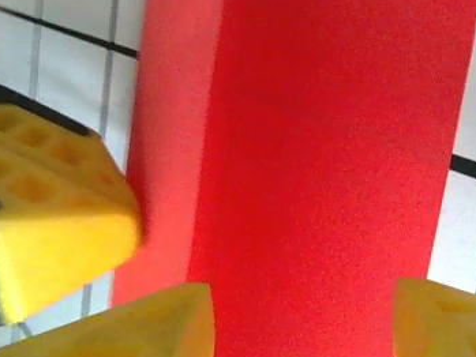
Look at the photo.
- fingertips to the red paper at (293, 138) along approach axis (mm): 80
